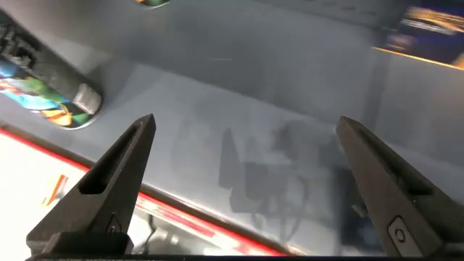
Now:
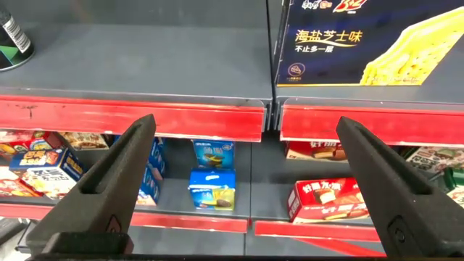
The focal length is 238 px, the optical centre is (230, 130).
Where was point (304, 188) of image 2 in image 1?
hidden
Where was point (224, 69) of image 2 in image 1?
[283, 186]
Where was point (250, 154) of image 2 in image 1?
hidden
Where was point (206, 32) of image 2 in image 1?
[277, 118]
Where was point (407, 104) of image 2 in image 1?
out of view
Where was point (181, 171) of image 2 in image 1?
hidden
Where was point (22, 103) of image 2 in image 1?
hidden
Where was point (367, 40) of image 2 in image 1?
out of view
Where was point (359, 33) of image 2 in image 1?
out of view
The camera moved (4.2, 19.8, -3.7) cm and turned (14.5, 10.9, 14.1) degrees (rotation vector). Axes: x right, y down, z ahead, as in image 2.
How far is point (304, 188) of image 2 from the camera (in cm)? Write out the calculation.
Match in image 1: hidden, so can't triangulate
Depth ~ 51.8 cm
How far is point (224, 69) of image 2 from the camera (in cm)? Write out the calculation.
Match in image 1: (283, 186)
Lens distortion: small
Corrected for the turn = (283, 186) rotated by (-14.5, -10.9, -14.1) degrees = (260, 241)
Parallax in y = 241 - 69 = 172 px
Pixels from centre = 241 - 130 = 111 px
Depth = (focal length * move down - pixels from centre * move ahead) / parallax = (238 * 19.8 - 111 * (-3.7)) / 172 = (4712.4 - (-410.7)) / 172 = 5123.1 / 172 = 29.8 cm
